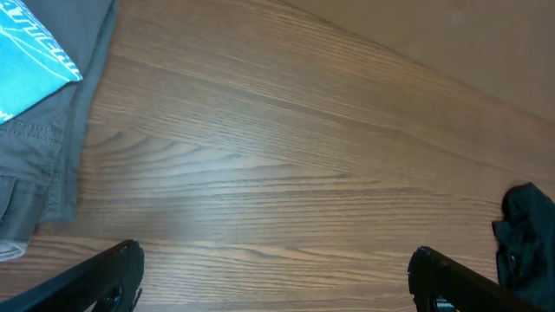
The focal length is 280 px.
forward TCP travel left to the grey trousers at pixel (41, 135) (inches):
6
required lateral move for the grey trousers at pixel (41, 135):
left
